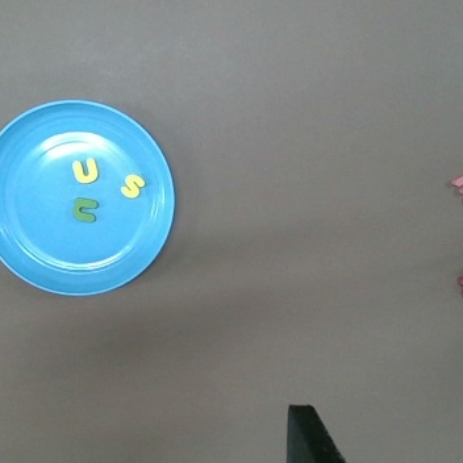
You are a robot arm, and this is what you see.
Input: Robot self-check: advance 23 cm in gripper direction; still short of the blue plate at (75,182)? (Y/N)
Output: Y
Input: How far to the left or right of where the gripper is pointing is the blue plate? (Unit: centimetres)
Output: left by 8.9 cm
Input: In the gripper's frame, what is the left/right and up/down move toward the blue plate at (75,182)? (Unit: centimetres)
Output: left by 8.9 cm / up by 7.3 cm
